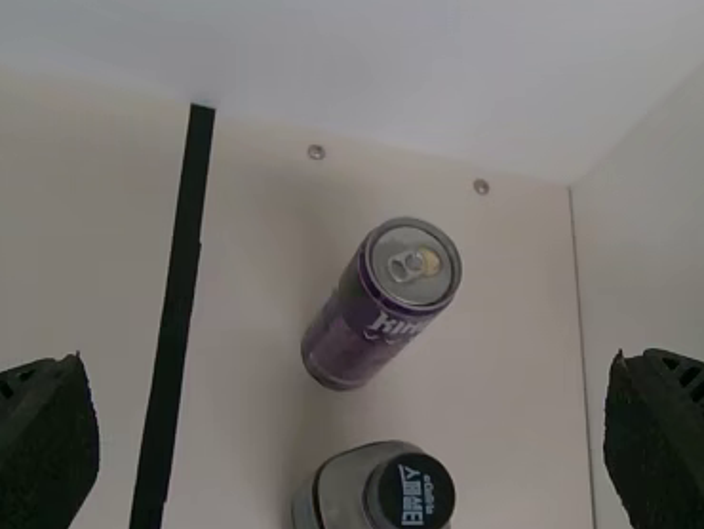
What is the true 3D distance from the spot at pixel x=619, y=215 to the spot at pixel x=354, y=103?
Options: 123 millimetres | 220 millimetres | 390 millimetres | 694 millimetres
220 millimetres
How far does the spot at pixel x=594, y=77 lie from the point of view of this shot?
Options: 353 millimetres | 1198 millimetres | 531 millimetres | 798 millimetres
531 millimetres
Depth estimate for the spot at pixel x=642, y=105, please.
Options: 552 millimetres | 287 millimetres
552 millimetres
